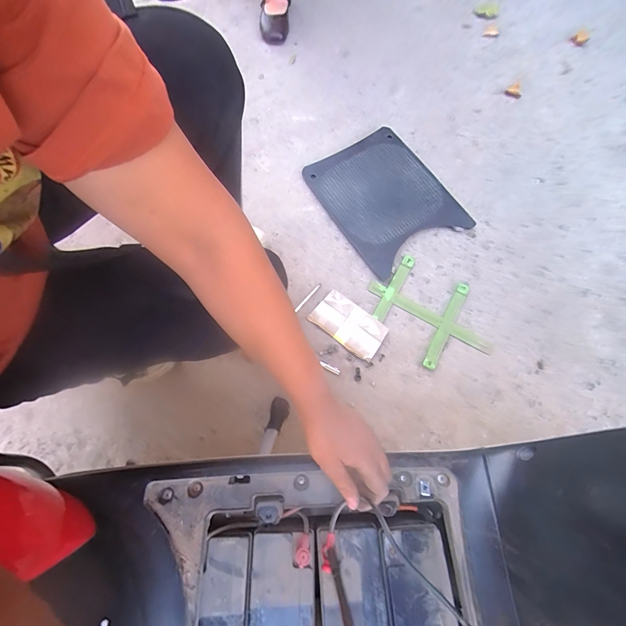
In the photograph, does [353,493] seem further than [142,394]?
No

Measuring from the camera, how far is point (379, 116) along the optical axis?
3.060ft

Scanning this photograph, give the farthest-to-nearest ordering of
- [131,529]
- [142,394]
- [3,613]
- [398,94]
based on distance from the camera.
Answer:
[398,94] → [142,394] → [131,529] → [3,613]

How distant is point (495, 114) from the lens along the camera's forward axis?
2.964 feet

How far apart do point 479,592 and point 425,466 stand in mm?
129

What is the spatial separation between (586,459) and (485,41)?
3.826 ft

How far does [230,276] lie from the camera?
0.29 meters

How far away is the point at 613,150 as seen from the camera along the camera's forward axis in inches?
32.19

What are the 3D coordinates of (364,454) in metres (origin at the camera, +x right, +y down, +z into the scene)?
(0.058, 0.161, 0.355)

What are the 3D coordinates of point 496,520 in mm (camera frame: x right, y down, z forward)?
(211, 238, 358)

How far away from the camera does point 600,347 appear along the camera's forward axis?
71.6cm

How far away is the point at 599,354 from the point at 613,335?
0.06 m

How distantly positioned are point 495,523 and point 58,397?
85.4 cm

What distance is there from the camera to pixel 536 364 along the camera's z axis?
71.6 cm

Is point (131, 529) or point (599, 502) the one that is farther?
point (131, 529)

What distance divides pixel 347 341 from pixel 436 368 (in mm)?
213

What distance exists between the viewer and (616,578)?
252 millimetres

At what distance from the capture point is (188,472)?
1.314ft

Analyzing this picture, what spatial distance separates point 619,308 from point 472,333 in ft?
1.13

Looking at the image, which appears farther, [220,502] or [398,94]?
[398,94]

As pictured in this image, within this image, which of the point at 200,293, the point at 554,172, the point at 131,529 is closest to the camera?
the point at 200,293

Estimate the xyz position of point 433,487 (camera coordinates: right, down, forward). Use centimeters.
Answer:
(15.5, 22.4, 40.1)

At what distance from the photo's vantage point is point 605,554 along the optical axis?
0.862 ft
